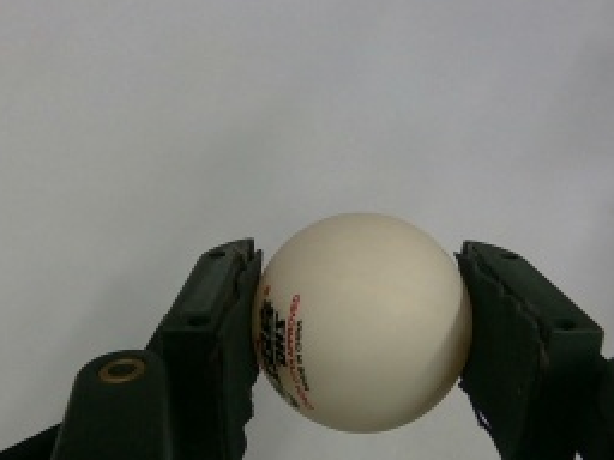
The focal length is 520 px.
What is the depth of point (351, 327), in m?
0.072
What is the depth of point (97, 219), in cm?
22.4
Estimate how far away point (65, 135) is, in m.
0.236
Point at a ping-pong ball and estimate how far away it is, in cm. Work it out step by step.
Location: (360, 305)
Opposite edges: (253, 322), (471, 322)
Size in the image = 471 - 253 = 218 px
Physical size ≈ 3.3 cm
Distance = focal length × physical size / size in the image = 520 × 3.3 / 218 = 7.9 cm
